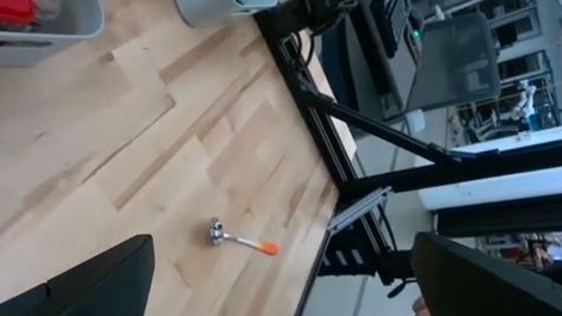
Can you tell me which is farther away, the point at (405, 61) or the point at (51, 2)? Format: JSON
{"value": "point at (405, 61)"}
Now find how far the point at (51, 2) is from the point at (448, 35). Give it in metres. Format: JSON
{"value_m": 2.09}
Depth to the point at (551, 296), please. Give it in metres. Format: JSON
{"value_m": 0.07}
Depth reading at the point at (136, 221)? Give it in metres. Format: JSON
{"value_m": 0.38}
nearer the camera? the point at (448, 35) or the point at (559, 19)
Format: JSON
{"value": "point at (448, 35)"}
What is the distance between the camera and the point at (409, 134)? Give it in metres. Format: JSON
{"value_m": 1.76}
What's the as-the-crow-flies distance from the point at (559, 19) to the point at (409, 134)? Give it in metres. Format: JSON
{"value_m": 4.07}
how far is the point at (551, 296) from the point at (405, 61) in real life
Give it in metres. Format: JSON
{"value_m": 1.33}
